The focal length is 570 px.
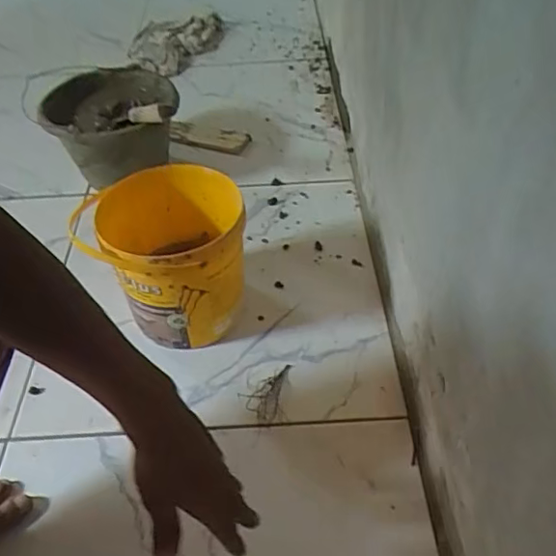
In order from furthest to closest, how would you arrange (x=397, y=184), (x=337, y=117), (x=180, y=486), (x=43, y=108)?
1. (x=337, y=117)
2. (x=43, y=108)
3. (x=397, y=184)
4. (x=180, y=486)

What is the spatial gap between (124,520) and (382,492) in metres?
0.293

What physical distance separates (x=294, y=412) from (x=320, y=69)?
981 millimetres

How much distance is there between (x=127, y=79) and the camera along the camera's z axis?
1.037 metres

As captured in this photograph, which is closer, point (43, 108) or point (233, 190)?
point (233, 190)

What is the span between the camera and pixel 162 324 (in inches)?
29.99

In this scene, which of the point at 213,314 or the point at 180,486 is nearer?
the point at 180,486

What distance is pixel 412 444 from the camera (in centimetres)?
68.7

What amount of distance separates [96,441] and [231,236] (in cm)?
30.7

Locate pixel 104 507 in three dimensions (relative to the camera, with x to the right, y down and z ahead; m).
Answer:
(-0.197, 0.260, 0.644)

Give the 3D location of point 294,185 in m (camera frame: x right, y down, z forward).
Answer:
(0.032, -0.172, 1.058)

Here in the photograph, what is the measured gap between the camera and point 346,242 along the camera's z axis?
940mm

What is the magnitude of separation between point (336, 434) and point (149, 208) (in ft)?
1.336

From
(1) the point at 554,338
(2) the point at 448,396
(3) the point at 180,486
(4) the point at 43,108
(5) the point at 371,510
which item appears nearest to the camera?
(1) the point at 554,338

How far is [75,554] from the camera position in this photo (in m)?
0.606

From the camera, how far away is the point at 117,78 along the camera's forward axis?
3.371ft

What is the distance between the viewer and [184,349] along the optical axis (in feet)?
2.603

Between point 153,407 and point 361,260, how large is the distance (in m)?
0.568

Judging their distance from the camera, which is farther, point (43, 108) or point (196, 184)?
point (43, 108)

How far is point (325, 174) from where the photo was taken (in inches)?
44.19

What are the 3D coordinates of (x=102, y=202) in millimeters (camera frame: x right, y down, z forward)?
(-246, -106, 795)

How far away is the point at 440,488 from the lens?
60.8 cm

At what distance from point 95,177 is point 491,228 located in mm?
783
